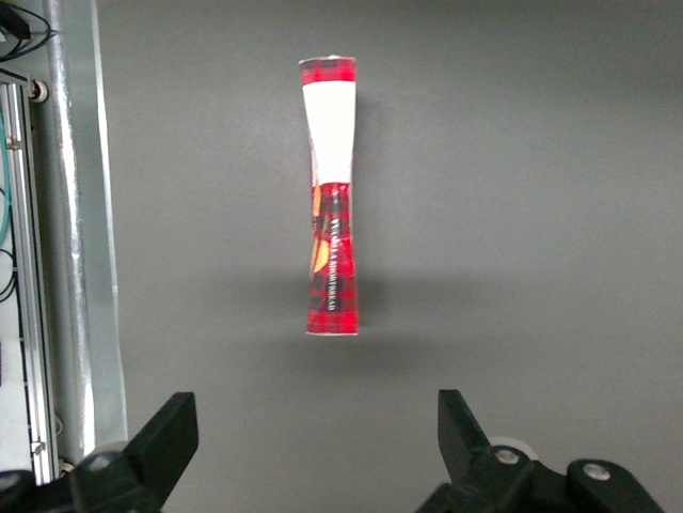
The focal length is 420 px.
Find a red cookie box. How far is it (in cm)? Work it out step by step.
Location: (329, 197)
Opposite edges: (327, 57), (330, 335)
Span in the image = sqrt((330 - 327)^2 + (335 - 57)^2) = 278 px
Actual span: about 21.1 cm
Distance from the camera = focal length * actual span / span in the image = 420 * 21.1 / 278 = 31.9 cm
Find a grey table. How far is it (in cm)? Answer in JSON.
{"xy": [512, 214], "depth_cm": 41.2}
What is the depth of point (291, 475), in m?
0.455
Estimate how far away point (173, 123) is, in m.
0.410
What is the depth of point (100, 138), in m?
0.412
